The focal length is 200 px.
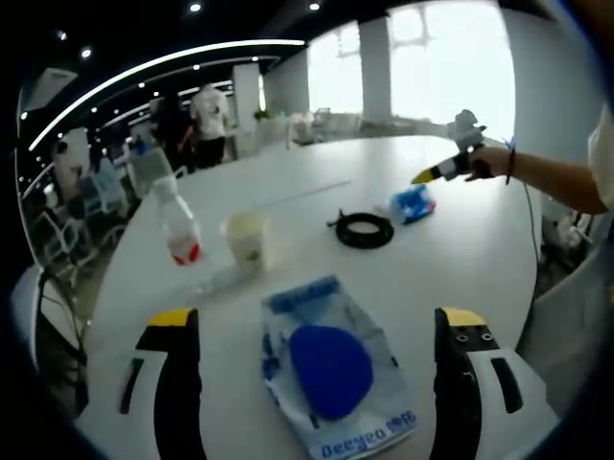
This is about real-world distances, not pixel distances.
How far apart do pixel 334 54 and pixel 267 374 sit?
4.099 m

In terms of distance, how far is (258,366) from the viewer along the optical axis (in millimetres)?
174

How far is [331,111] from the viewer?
2.539m

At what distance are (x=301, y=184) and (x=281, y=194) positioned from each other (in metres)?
0.081

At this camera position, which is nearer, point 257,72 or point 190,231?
point 190,231

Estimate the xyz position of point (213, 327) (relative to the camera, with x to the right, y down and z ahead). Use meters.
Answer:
(-0.131, 0.132, 0.215)

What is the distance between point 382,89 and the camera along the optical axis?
2.283m

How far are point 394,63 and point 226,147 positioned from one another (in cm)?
259.5

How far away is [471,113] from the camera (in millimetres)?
254

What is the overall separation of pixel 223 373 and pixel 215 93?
2.743 metres

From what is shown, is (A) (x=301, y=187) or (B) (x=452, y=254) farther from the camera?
(A) (x=301, y=187)

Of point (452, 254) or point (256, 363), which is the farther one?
point (452, 254)

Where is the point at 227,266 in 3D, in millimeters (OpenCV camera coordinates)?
(-146, 70, 313)

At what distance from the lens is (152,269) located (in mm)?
301

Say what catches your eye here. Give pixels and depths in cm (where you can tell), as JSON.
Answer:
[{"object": "clear pouch", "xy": [333, 370]}, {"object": "pale cup", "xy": [245, 237]}, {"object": "black coiled cable", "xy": [364, 231]}, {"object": "upright plastic bottle", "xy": [178, 225], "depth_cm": 20.7}, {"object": "blue tissue pack", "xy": [412, 203], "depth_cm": 42.6}, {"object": "white table", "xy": [460, 258], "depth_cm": 28.8}]

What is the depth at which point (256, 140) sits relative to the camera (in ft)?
6.406

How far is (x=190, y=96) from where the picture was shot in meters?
3.942

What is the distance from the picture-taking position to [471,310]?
20.2 cm
